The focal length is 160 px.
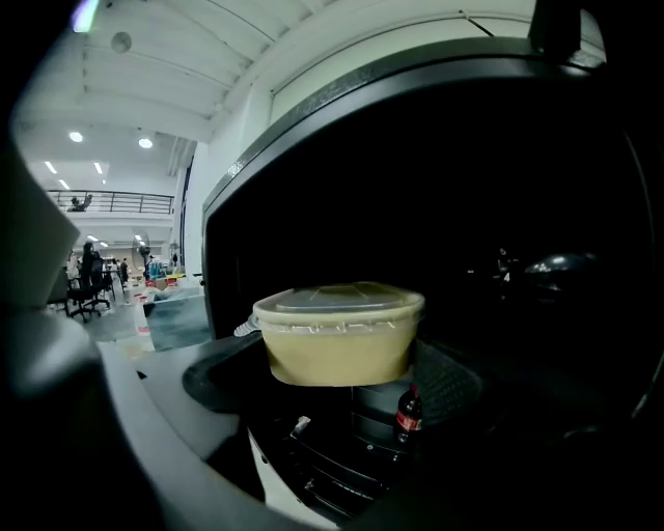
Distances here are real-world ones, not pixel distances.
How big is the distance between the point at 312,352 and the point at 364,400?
49.8cm

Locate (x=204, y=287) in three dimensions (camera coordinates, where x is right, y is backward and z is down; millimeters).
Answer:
(-169, -169, 35)

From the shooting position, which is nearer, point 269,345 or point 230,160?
point 269,345

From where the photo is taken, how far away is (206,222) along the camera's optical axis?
0.158 metres

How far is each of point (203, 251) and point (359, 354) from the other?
0.684 ft

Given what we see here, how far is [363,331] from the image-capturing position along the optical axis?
7.2cm

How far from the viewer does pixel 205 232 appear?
0.528 feet

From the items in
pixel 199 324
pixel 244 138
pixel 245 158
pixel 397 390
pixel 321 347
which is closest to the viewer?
pixel 321 347

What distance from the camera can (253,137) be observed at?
919 mm

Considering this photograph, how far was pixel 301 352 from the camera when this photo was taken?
7.4 centimetres

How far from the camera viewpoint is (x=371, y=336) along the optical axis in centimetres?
7.1

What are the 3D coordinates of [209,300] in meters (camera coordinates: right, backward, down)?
(-0.156, -0.162, 0.049)

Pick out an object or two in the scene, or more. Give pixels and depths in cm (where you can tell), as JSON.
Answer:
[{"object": "small bottle", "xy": [407, 415]}, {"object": "container", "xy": [339, 334], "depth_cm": 7.2}]

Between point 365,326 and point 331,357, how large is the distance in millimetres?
24

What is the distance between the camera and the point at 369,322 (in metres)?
0.072

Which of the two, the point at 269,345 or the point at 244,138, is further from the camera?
the point at 244,138

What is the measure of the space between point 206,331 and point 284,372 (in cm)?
99.7

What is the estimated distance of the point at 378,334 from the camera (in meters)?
0.071
